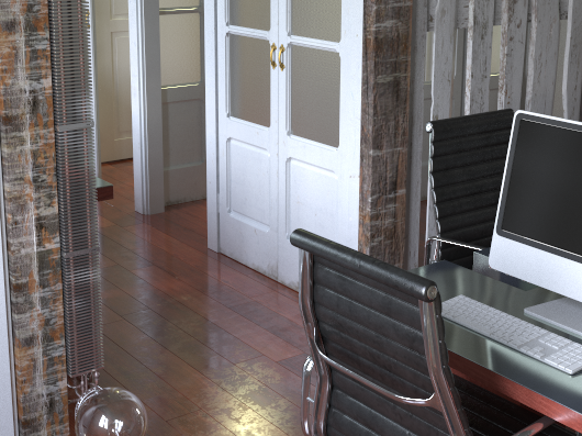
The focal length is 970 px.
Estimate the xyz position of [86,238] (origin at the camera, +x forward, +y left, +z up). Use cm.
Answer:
(299, 63, -6)

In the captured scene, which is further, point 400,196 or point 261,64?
point 261,64

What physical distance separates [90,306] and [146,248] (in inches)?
81.5

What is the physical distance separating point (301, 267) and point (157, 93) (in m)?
3.53

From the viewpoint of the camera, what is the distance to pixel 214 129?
192 inches

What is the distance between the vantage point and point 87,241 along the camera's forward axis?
2999 mm

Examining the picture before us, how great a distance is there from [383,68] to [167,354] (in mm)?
1431

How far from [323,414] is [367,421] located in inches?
5.6

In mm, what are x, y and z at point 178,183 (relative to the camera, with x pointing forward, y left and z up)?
(5863, 679, 207)

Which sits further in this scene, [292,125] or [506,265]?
[292,125]

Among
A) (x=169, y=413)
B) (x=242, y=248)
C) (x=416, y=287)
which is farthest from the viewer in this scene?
(x=242, y=248)

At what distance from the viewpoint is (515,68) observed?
394cm

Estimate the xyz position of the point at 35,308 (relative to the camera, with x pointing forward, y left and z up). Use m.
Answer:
(2.97, 0.77, -0.27)

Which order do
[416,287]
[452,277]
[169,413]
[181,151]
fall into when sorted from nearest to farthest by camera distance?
1. [416,287]
2. [452,277]
3. [169,413]
4. [181,151]

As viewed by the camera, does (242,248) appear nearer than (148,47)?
Yes

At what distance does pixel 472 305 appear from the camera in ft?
8.06

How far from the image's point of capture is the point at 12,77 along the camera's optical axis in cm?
274

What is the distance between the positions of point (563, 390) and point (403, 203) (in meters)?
1.67

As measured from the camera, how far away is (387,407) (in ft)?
7.21

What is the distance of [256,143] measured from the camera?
15.1ft

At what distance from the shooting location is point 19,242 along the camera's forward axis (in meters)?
2.88

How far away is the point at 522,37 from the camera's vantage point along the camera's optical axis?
12.8 ft

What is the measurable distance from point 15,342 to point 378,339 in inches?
53.8
